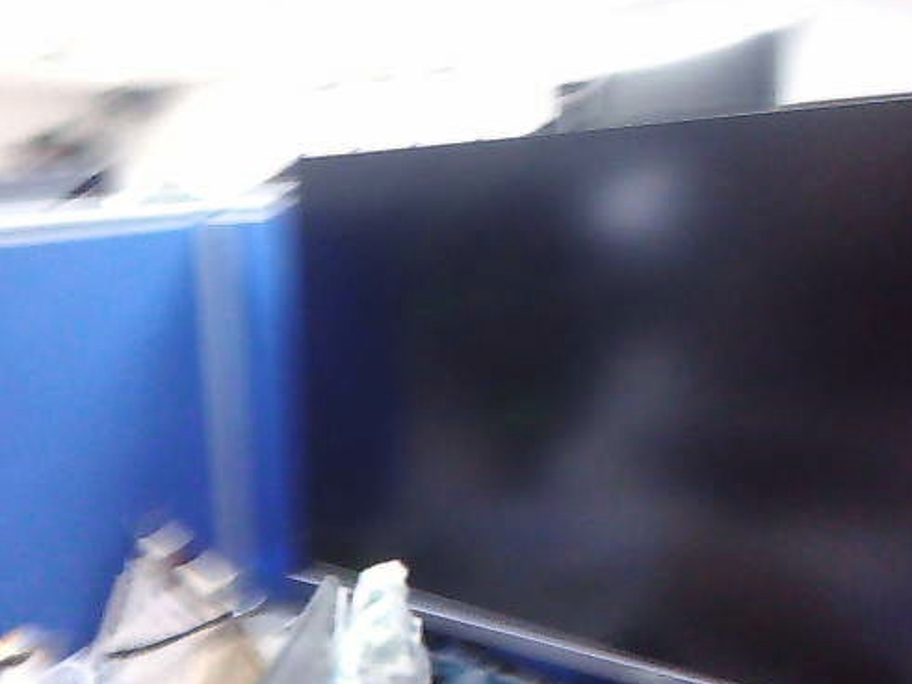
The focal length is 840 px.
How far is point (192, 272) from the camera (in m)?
0.934
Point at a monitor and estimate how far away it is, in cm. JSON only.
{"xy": [658, 393], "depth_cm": 51.5}
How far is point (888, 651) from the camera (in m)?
0.467
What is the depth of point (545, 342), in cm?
55.1
